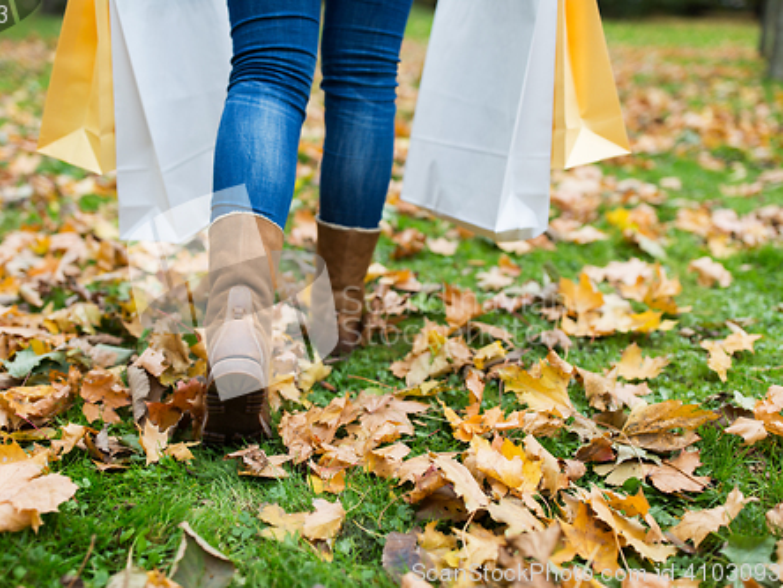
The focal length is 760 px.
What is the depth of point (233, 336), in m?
0.958
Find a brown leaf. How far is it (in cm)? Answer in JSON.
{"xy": [9, 493], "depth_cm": 90.5}
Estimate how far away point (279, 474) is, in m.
1.054
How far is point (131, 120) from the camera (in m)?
1.295
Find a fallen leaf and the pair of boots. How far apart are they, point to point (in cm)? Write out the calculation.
Fallen leaf: pixel (709, 518), depth ≈ 94.4 cm
Pair of boots: pixel (254, 313), depth ≈ 99.7 cm
Difference across the image ≈ 62.4 cm
Depth difference = 99.7 - 94.4 = 5.3 cm
Distance = sqrt(difference across the image^2 + depth difference^2) = sqrt(62.4^2 + 5.3^2) = 62.6 cm
